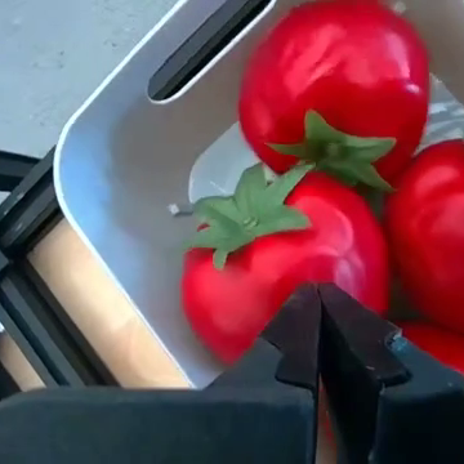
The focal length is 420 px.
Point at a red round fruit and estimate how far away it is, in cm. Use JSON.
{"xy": [339, 65], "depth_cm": 12.5}
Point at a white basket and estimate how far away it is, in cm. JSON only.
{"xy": [152, 154], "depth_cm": 16.1}
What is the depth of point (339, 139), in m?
0.131
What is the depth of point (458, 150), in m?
0.128
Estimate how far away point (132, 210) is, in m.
0.148
